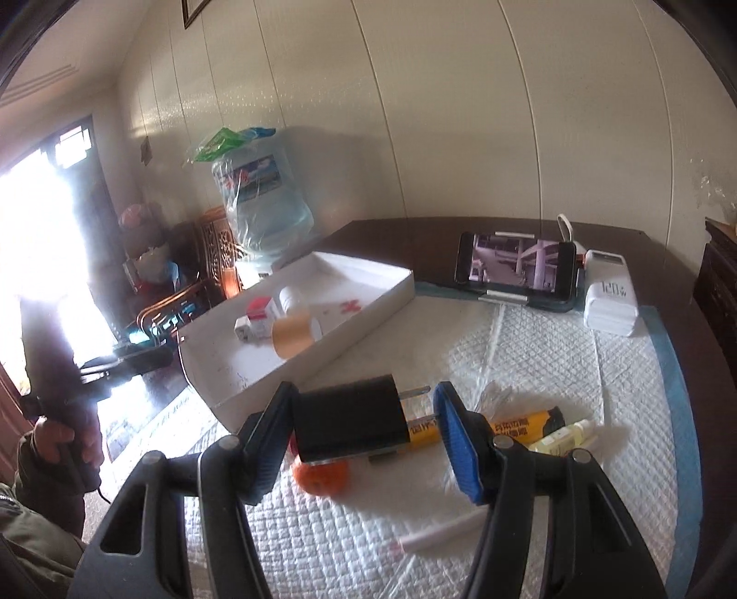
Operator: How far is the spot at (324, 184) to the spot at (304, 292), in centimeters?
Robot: about 56.4 cm
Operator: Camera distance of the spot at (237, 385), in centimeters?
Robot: about 31.3 cm
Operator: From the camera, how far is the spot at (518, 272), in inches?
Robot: about 12.2 in
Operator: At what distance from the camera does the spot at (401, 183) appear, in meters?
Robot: about 0.751 m
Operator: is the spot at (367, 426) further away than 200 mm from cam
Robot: no
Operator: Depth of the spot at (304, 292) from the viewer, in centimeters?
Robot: about 48.8 cm
